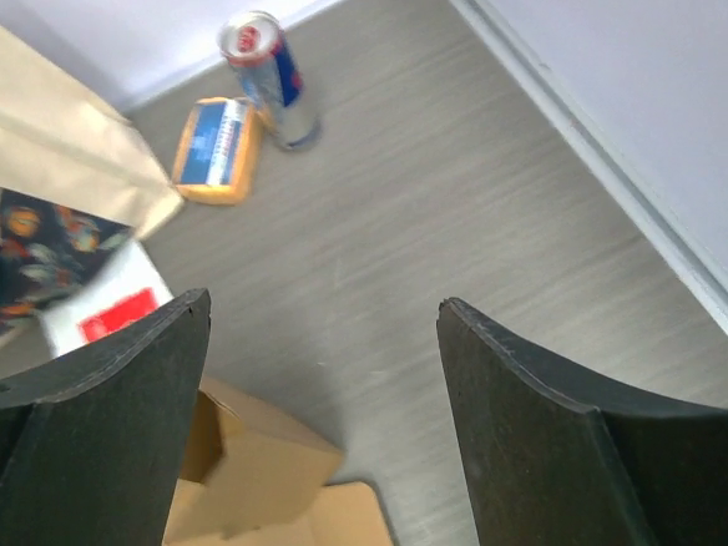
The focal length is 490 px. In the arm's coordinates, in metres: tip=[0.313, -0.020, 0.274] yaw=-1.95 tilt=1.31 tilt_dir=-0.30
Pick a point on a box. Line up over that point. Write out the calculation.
Box: at (256, 471)
Spot straight below the gripper: (416, 403)
Offset right in the picture ~ -0.067 m
Offset up in the picture ~ -0.048 m
Picture right, in the arm's axes = (cos(yaw), sin(yaw)) = (cos(-1.95), sin(-1.95)) = (-0.370, -0.929)
Picture up, in the arm's axes = (-sin(yaw), cos(yaw)) = (0.929, -0.370)
Move = offset right * picture right + offset up * picture up = -0.067 * (-0.370, -0.929) + (-0.048) * (0.929, -0.370) = (-0.020, 0.080) m
New position = tip + move = (0.313, -0.020) + (-0.020, 0.080) = (0.293, 0.060) m
Distance to move = sqrt((-0.020)**2 + 0.080**2) = 0.082 m
Lined up before moving (within 0.02 m)? 0.082 >= 0.02, so no
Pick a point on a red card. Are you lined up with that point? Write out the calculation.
Red card: at (138, 303)
Spot straight below the gripper: (416, 403)
Offset right in the picture ~ -0.253 m
Offset up in the picture ~ 0.095 m
Picture right, in the arm's axes = (cos(yaw), sin(yaw)) = (cos(-1.95), sin(-1.95)) = (-0.370, -0.929)
Picture up, in the arm's axes = (-sin(yaw), cos(yaw)) = (0.929, -0.370)
Move = offset right * picture right + offset up * picture up = -0.253 * (-0.370, -0.929) + 0.095 * (0.929, -0.370) = (0.182, 0.200) m
New position = tip + move = (0.313, -0.020) + (0.182, 0.200) = (0.495, 0.180) m
Distance to move = sqrt(0.182**2 + 0.200**2) = 0.270 m
Lined up (within 0.02 m)? 0.270 >= 0.02, so no
